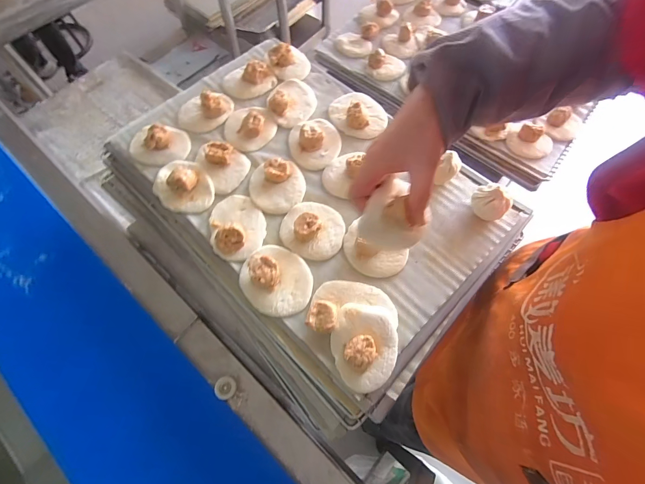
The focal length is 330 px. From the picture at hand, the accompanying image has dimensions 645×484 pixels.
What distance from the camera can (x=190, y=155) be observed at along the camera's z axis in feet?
1.818

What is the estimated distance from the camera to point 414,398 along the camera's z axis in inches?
27.04

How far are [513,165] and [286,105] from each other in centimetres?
46.6

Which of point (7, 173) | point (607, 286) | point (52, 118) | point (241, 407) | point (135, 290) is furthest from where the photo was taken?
point (52, 118)

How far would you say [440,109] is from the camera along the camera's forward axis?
0.295 m

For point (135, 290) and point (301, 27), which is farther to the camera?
point (301, 27)

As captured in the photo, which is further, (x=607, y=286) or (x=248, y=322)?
(x=248, y=322)

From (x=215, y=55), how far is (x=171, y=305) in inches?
67.81

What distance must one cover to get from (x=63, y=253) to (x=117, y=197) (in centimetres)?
13.9

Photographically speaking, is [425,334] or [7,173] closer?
[425,334]

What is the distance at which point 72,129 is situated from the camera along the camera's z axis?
0.907m

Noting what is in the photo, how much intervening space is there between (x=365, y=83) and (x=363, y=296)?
54.9 centimetres

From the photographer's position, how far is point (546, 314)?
0.276 m

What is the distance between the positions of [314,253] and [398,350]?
0.572 ft

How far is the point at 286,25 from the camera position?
1627 mm

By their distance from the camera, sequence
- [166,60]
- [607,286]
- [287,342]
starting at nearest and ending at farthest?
[607,286] < [287,342] < [166,60]

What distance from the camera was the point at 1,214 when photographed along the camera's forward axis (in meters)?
0.589

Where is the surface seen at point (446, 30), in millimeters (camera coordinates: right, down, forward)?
(308, -527, 809)

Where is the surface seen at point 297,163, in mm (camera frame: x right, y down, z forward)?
(-43, -132, 546)

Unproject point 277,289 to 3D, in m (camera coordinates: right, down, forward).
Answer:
(-0.062, 0.066, 0.447)

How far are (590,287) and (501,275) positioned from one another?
24.7 cm

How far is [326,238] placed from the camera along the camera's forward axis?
0.487 m

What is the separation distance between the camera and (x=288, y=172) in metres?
0.517
